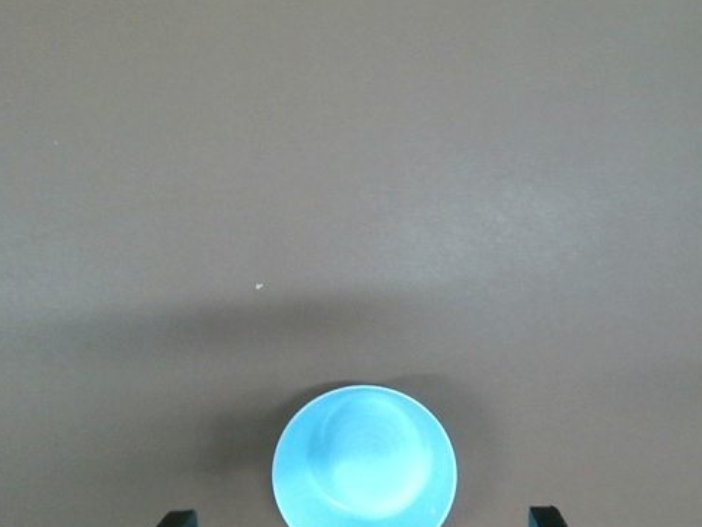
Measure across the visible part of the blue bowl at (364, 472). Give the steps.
Actual size: about 12.1 cm
Edge pixels: (272, 475), (456, 475)
Apparent size = 456 - 272 = 184 px
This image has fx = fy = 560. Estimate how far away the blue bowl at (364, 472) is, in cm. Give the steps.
Depth = focal length * actual size / apparent size = 560 * 12.1 / 184 = 36.8 cm
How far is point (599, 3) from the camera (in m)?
0.384
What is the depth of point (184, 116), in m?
0.384
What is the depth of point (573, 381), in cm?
39.9
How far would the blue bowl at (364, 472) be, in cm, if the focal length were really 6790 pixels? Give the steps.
Depth = focal length * actual size / apparent size = 6790 * 12.1 / 184 = 446.5 cm
